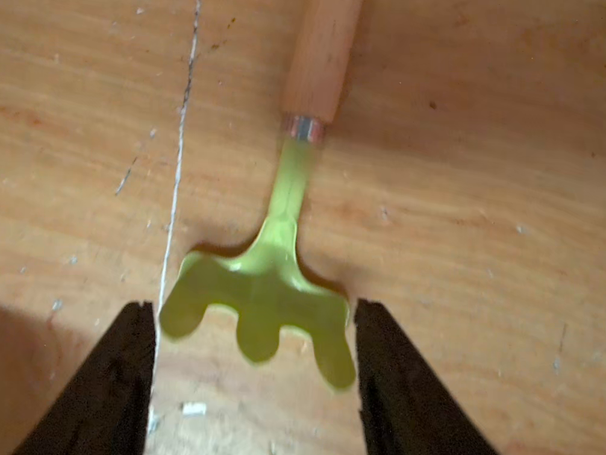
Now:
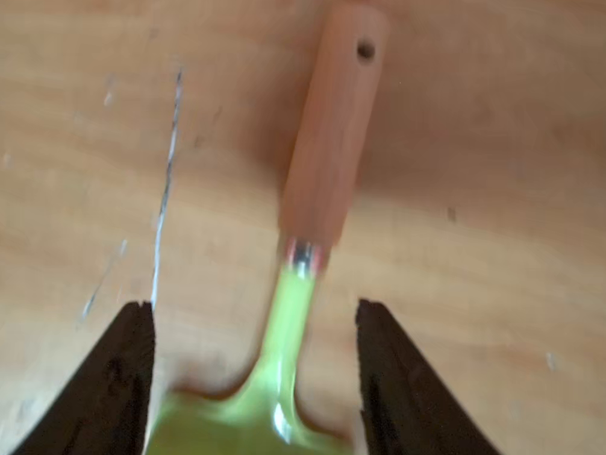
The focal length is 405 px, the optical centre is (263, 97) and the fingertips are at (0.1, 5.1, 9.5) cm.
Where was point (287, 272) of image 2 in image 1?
[289, 148]
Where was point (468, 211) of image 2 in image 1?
[447, 104]
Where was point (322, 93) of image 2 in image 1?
out of view
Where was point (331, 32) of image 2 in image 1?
out of view
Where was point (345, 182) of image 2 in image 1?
[338, 67]
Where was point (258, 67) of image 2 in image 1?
out of view
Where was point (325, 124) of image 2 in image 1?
[321, 20]
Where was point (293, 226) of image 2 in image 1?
[294, 108]
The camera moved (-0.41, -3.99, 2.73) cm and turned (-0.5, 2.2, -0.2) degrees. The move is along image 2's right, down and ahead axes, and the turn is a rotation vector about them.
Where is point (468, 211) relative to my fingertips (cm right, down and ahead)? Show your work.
Same point in image 1: (447, 104)
Lens distortion: small
Corrected for the turn = (447, 104) rotated by (0.5, -2.2, 0.2) degrees = (429, 101)
Disparity in y = 101 - 211 = -110 px
Pixels from centre = 101 - 97 = 4 px
Depth = (focal length × move down - pixels from centre × move ahead) / disparity = (405 × (-3.99) - 4 × 2.73) / (-110) = (-1615.95 - 10.92) / (-110) = -1626.87 / (-110) = 14.8 cm
Right of the camera ≈ 7.5 cm
Down from the camera ≈ 3.9 cm
From the fingertips = (right, down, depth) - fingertips = (7.5, 3.9, 14.8) - (0.1, 5.1, 9.5) = (7.4, -1.2, 5.3) cm
Between the fingers? no
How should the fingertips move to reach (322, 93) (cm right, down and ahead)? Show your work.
Same point in image 1: out of view, so can't triangulate
Depth by eye ≈ 14.5 cm
Right of the camera = (x - centre x) × depth / focal length = (322 - 263) × 14.5 / 405 = 2.1 cm
Down from the camera = (y - centre y) × depth / focal length = (93 - 97) × 14.5 / 405 = -0.1 cm
From the fingertips = (right, down, depth) - fingertips = (2.1, -0.1, 14.5) - (0.1, 5.1, 9.5) = (2.0, -5.2, 5.0) cm
Between the fingers? no
